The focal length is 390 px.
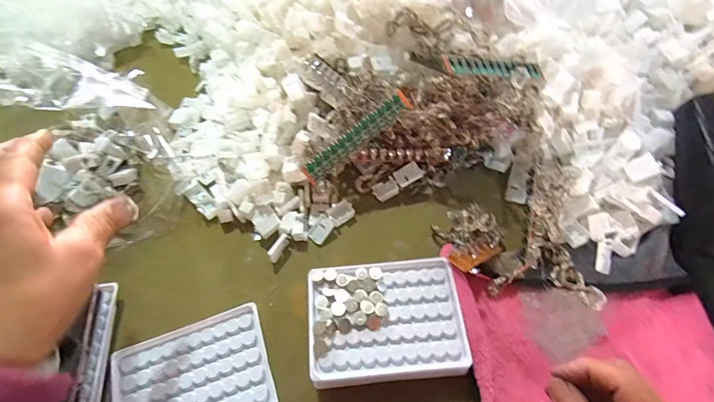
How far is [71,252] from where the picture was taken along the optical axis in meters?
0.231

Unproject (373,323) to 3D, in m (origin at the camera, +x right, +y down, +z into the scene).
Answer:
(0.014, 0.104, 0.328)

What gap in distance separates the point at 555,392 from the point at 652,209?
213 millimetres

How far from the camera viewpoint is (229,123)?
1.481 ft

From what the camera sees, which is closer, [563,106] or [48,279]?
[48,279]

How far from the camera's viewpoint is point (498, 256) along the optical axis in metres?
0.380

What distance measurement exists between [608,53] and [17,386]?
549 millimetres

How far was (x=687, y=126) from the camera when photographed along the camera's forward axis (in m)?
0.400

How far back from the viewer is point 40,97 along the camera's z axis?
1.171 ft

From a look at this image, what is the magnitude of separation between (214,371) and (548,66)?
453 mm

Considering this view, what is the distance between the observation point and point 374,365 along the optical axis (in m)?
0.314

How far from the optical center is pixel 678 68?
0.472 m

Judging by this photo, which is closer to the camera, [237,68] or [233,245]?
[233,245]

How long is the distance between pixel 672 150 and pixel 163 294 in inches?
20.95

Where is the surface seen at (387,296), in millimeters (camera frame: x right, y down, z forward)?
(27, 84, 340)

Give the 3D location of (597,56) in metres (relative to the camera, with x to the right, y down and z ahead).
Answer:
(0.263, -0.159, 0.423)

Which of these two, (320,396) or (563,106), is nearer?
(320,396)

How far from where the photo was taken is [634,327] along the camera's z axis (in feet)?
1.125

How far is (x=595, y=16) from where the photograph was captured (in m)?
0.503

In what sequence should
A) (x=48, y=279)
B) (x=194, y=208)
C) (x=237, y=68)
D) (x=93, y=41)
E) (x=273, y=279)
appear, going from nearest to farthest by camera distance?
(x=48, y=279) → (x=273, y=279) → (x=194, y=208) → (x=237, y=68) → (x=93, y=41)

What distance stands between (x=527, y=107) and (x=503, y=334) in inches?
8.92

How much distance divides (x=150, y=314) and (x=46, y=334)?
16.7cm

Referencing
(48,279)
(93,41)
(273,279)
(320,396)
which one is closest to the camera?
(48,279)
